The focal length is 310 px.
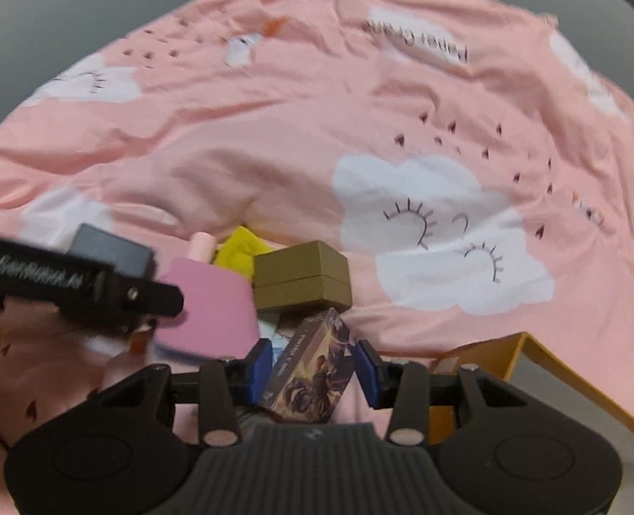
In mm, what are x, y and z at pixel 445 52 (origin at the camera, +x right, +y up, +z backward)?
(204, 328, -401)

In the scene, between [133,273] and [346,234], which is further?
[346,234]

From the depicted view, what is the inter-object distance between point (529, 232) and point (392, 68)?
0.28 metres

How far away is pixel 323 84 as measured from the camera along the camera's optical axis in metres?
0.36

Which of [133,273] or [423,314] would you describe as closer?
[133,273]

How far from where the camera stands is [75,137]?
0.26 m

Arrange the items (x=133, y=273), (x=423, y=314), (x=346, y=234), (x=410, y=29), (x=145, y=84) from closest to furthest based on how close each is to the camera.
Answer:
(x=133, y=273) → (x=423, y=314) → (x=346, y=234) → (x=145, y=84) → (x=410, y=29)

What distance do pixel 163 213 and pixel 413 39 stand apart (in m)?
0.45

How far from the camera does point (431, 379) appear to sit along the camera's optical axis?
0.09 m

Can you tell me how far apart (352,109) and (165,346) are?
0.30 m

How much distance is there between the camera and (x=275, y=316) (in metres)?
0.26

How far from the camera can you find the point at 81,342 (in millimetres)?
203

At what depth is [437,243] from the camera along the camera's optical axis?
1.008 feet

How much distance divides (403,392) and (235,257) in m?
0.23

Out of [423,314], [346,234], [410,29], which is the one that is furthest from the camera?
[410,29]

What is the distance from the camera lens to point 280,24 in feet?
1.26

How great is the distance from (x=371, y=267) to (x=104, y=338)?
0.790 feet

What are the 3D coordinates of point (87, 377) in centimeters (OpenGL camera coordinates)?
(-18.2, -9.3, -19.1)

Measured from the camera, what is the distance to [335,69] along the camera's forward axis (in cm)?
37.7

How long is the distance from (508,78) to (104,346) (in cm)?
61.8

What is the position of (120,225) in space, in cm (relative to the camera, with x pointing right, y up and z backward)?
(-18.0, 3.1, -25.1)

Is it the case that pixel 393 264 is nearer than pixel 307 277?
No

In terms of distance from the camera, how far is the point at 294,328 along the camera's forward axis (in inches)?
10.44
